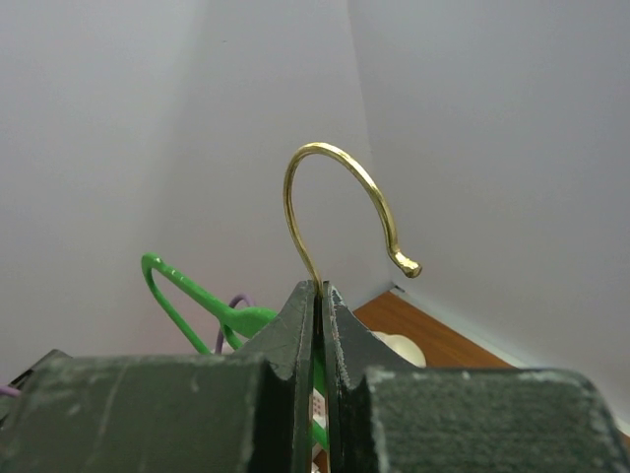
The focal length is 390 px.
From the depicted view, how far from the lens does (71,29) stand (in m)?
0.595

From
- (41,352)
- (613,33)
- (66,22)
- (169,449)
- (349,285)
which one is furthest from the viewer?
(349,285)

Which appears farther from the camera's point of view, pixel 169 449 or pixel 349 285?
pixel 349 285

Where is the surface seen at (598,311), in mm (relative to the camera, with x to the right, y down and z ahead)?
(453, 114, 629)

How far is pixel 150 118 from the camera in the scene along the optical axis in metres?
0.687

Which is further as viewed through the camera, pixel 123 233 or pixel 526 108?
pixel 123 233

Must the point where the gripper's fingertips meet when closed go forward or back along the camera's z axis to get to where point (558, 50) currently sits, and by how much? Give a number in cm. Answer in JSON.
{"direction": "forward", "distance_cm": 37.9}

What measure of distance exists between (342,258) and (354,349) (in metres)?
0.944

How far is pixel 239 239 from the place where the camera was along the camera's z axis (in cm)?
84.7

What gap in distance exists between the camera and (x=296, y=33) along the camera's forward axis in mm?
779

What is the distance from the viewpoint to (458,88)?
686 mm

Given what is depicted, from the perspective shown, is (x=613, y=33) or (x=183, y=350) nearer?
(x=613, y=33)

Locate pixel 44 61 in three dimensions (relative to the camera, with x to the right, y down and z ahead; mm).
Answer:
(-429, -279, 590)

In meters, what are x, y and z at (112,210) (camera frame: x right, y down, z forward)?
(-0.383, -0.058, 0.701)

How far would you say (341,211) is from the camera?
38.34 inches

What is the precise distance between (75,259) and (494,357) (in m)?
0.851

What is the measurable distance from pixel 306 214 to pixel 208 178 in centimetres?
24.9

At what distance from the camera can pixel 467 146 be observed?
719 mm

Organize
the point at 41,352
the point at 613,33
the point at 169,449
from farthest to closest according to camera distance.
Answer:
the point at 41,352 > the point at 613,33 > the point at 169,449

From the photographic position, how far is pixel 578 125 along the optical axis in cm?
54.3

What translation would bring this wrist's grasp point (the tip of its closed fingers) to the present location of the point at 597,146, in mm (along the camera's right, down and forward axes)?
(383, -152, 383)

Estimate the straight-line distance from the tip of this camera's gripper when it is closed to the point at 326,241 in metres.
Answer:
0.829

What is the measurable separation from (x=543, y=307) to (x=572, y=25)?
46.7cm

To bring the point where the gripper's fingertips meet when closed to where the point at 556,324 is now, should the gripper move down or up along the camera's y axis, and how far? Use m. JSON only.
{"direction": "down", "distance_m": 0.134}

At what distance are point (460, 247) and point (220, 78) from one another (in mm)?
599

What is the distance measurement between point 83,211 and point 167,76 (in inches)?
11.09

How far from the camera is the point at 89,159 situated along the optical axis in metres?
0.658
